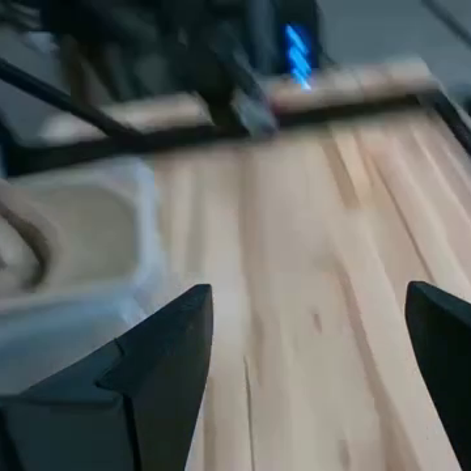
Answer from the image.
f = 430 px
Estimate the left/right move needed to align the gripper with the tan hat near column 18, row 244. [mm]
Answer:
left: 275 millimeters
Quick check: fingertips to the tan hat near column 18, row 244, along the approach axis, how far? [mm]
Answer:
305 millimeters
